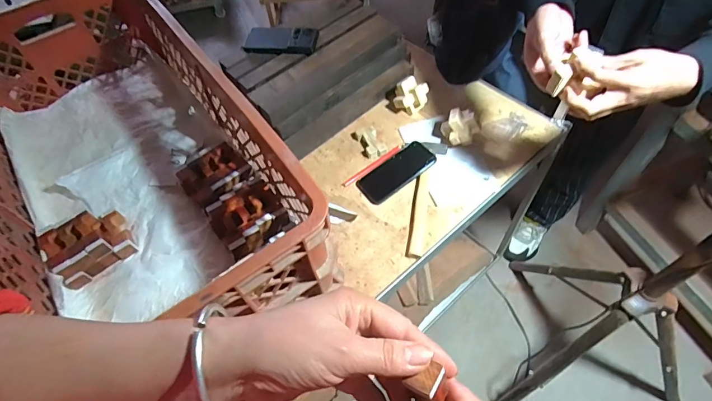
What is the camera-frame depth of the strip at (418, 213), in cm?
78.3
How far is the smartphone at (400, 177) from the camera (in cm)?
83.9
